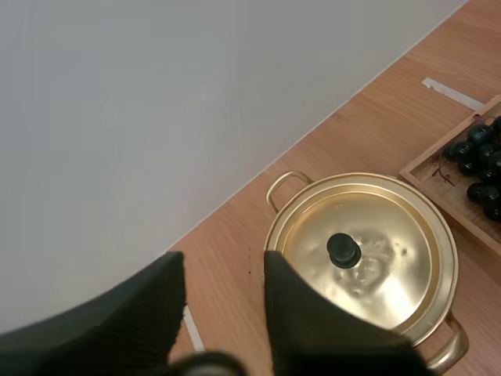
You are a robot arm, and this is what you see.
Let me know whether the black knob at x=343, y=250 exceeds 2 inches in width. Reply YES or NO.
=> NO
